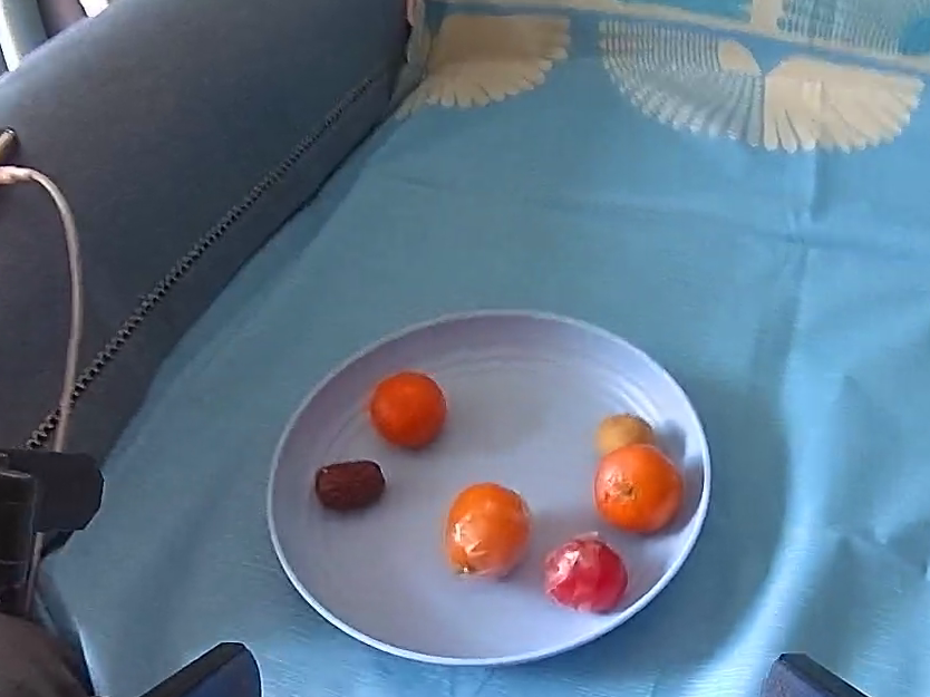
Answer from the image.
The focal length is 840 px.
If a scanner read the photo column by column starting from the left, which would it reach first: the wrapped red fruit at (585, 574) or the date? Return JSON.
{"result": "the date"}
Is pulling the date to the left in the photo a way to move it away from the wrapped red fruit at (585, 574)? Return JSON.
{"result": "yes"}
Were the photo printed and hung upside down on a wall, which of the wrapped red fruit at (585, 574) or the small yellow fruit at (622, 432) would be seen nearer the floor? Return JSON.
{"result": "the small yellow fruit"}
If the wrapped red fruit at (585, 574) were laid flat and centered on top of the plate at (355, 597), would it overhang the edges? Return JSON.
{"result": "no"}
